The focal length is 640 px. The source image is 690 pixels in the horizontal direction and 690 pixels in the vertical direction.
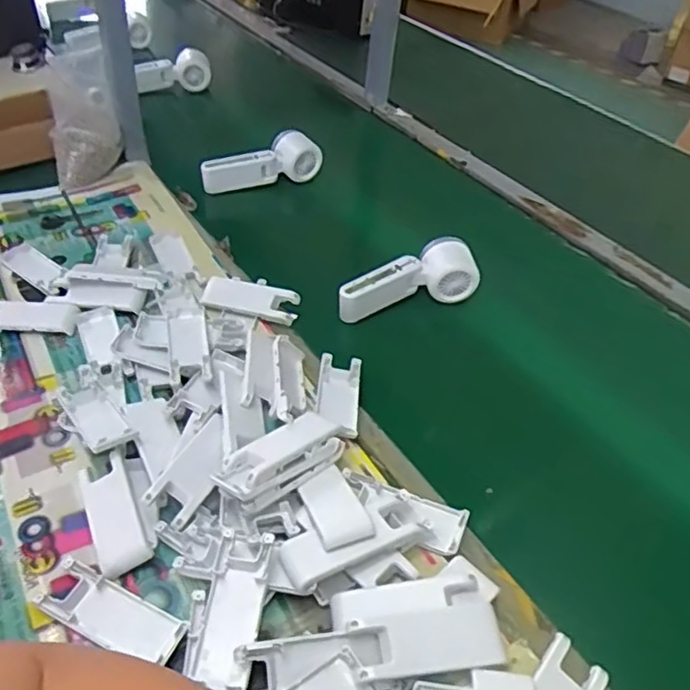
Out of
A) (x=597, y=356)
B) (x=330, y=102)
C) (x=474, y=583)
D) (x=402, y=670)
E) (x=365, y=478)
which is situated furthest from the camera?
(x=330, y=102)

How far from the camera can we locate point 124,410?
0.56m

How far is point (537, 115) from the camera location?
1155 mm

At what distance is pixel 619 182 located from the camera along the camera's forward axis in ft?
3.31

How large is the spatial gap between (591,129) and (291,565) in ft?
3.19

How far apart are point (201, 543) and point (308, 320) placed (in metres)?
0.29

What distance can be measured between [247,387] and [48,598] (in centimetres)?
22.6

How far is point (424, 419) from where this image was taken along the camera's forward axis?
0.64m

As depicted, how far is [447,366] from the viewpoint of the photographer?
68.5 cm

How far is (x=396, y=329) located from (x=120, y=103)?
18.88 inches

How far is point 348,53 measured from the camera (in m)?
1.31

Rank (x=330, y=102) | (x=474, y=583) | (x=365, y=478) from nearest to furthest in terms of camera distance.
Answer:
(x=474, y=583) → (x=365, y=478) → (x=330, y=102)

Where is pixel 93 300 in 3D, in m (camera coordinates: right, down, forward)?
(-0.267, -0.048, 0.672)

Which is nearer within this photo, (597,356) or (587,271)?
(597,356)

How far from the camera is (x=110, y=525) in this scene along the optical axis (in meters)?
0.48

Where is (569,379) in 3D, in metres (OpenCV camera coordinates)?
(0.227, 0.035, 0.667)

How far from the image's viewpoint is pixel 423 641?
16.52 inches

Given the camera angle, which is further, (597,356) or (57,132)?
(57,132)

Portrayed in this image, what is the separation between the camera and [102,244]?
0.76m

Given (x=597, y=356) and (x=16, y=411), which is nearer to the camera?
(x=16, y=411)

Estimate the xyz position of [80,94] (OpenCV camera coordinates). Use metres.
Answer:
(-0.355, -0.337, 0.851)

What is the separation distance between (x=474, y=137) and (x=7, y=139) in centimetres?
71.8

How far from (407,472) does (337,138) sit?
1.02 metres
